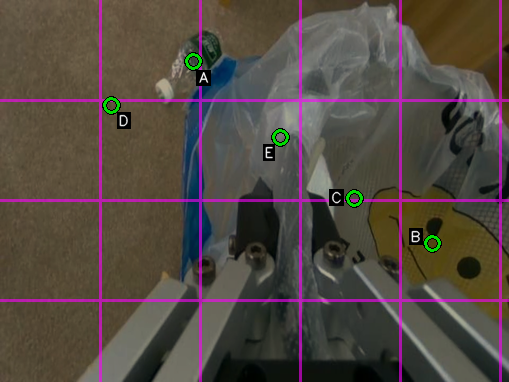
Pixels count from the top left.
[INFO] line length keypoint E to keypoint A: 375 millimeters.
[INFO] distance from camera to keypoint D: 404 millimeters.
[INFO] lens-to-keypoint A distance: 443 millimeters.
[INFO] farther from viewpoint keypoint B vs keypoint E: Keypoint B.
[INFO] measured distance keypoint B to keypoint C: 67 millimeters.
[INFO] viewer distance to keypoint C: 207 millimeters.
